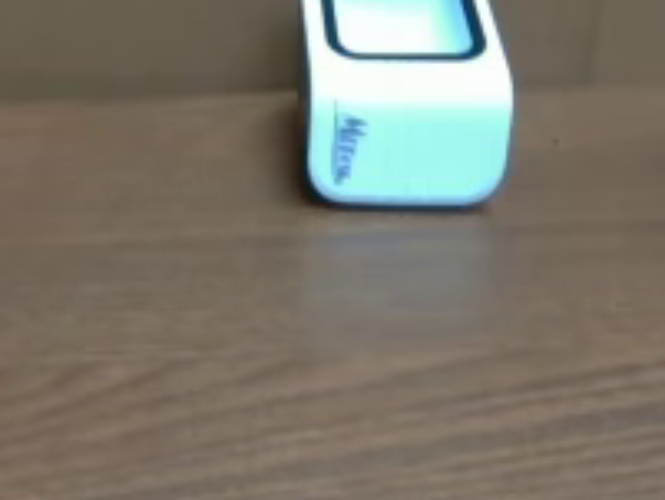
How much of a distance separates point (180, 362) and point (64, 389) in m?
0.05

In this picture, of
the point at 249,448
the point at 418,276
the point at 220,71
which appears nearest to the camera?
the point at 249,448

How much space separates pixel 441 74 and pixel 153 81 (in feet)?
0.66

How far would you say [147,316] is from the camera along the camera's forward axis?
427 millimetres

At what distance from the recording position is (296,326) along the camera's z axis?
43.1 centimetres

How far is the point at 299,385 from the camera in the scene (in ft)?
1.31

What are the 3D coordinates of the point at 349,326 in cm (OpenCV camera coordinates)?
(0.4, 3.0, 43.5)

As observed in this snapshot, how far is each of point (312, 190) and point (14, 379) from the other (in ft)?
0.65

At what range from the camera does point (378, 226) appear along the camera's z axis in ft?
1.66

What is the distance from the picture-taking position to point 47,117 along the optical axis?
581mm

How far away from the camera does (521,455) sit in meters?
0.38

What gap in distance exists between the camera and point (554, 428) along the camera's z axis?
39.4 cm

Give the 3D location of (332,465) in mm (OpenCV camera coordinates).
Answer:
(-2, 71, 364)

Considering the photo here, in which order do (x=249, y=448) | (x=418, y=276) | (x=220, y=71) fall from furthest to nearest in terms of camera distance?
1. (x=220, y=71)
2. (x=418, y=276)
3. (x=249, y=448)

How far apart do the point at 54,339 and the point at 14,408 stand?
44mm

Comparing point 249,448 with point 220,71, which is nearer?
point 249,448

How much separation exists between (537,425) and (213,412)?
4.38 inches

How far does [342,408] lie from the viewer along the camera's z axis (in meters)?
0.39

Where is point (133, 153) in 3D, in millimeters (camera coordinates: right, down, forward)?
(-103, -50, 552)

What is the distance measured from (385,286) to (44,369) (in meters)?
0.15

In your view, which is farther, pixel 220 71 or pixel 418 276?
pixel 220 71

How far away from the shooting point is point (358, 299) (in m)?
0.45
